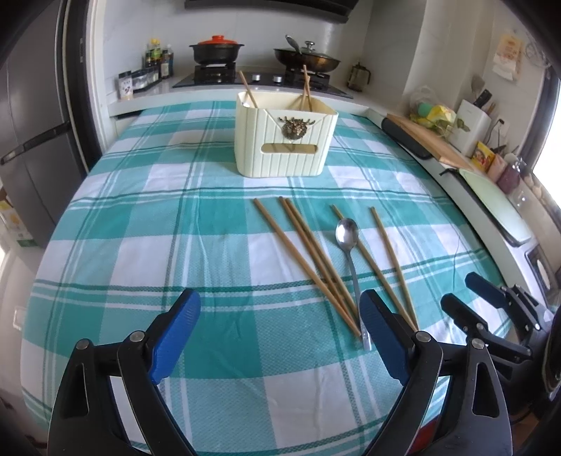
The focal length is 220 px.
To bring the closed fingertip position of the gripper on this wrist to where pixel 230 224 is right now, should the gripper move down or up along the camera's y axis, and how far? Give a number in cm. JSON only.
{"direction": "up", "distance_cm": 4.6}

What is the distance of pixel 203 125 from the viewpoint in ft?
1.657

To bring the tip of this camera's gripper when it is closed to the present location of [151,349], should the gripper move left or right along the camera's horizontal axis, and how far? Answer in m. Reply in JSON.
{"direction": "left", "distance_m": 0.047}

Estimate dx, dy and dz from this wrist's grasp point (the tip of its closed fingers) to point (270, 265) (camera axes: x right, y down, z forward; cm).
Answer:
(-1.0, 0.5, 12.3)

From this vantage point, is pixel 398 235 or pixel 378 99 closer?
pixel 398 235

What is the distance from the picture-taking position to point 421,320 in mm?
221

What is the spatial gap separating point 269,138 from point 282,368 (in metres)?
0.306

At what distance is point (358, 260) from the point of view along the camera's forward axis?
0.276 metres

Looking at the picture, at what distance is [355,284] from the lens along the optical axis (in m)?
0.244

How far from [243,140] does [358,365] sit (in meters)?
0.340

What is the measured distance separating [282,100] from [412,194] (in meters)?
0.347

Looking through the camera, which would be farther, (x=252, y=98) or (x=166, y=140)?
(x=166, y=140)

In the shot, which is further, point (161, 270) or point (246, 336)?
point (161, 270)

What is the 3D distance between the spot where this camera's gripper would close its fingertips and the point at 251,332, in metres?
0.096

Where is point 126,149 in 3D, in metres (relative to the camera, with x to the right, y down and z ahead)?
(-0.367, -0.199, 0.399)

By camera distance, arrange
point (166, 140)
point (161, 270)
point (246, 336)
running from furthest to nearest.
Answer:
point (166, 140) > point (161, 270) > point (246, 336)

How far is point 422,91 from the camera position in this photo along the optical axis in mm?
704

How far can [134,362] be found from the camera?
0.172 feet

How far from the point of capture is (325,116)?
30.0 centimetres

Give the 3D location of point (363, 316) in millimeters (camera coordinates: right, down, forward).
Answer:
(46, 46, 106)

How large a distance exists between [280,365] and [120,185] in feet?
1.262

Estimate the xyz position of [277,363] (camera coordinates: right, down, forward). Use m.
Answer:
(-0.002, 0.124, 0.178)

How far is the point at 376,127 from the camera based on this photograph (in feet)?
2.331

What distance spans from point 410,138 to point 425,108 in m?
0.375

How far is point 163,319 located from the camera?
0.263 feet

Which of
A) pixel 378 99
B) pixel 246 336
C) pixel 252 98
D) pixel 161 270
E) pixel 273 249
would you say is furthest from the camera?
pixel 378 99

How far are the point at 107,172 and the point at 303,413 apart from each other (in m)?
0.512
